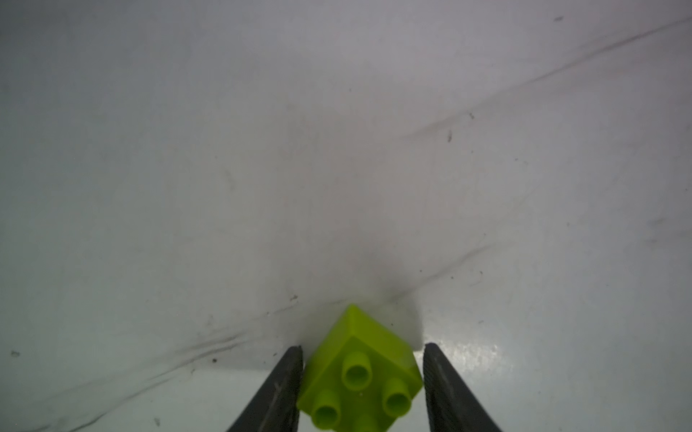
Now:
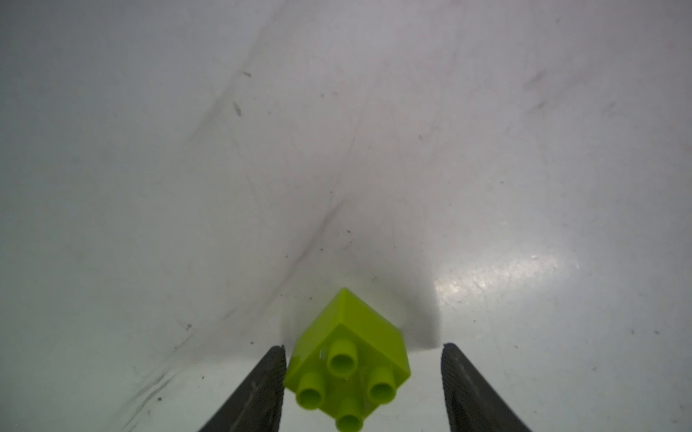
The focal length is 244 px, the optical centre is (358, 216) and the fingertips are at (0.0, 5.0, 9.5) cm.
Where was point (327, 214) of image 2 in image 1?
[472, 250]
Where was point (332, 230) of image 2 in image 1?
[469, 265]
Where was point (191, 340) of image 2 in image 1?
[288, 311]
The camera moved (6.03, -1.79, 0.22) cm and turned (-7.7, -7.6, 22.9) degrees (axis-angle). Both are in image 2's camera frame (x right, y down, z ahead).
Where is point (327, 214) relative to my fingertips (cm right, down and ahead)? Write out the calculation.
Same point in image 1: (472, 250)
Lens distortion: small
Without the rotation = (472, 250) rotated by (7.7, 7.6, -22.9) degrees = (512, 162)
Disparity in x = 512 - 327 = 185 px
Pixels from centre = 512 - 358 = 154 px
Depth = (focal length * move right - pixels from centre * move ahead) / disparity = (244 * 6.03 - 154 * 0.22) / 185 = (1471.32 - 33.88) / 185 = 1437.44 / 185 = 7.8 cm
Right of the camera = (x - centre x) * depth / focal length = (327 - 358) * 7.8 / 244 = -1.0 cm
Down from the camera = (y - centre y) * depth / focal length = (214 - 216) * 7.8 / 244 = -0.1 cm
Offset = (right, down, depth) - fingertips = (-1.0, -0.1, 7.8) - (0.0, 5.0, 9.5) = (-1.0, -5.1, -1.7) cm
Would the fingertips close on that exact spot? no
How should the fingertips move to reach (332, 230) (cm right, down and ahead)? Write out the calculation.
Same point in image 1: (469, 265)
Lens distortion: small
Without the rotation = (469, 265) rotated by (7.7, 7.6, -22.9) degrees = (514, 178)
Disparity in x = 514 - 332 = 182 px
Pixels from centre = 514 - 358 = 156 px
Depth = (focal length * move right - pixels from centre * move ahead) / disparity = (244 * 6.03 - 156 * 0.22) / 182 = (1471.32 - 34.32) / 182 = 1437 / 182 = 7.9 cm
Right of the camera = (x - centre x) * depth / focal length = (332 - 358) * 7.9 / 244 = -0.8 cm
Down from the camera = (y - centre y) * depth / focal length = (230 - 216) * 7.9 / 244 = 0.5 cm
Offset = (right, down, depth) - fingertips = (-0.8, 0.5, 7.9) - (0.0, 5.0, 9.5) = (-0.8, -4.5, -1.6) cm
Would the fingertips close on that exact spot? no
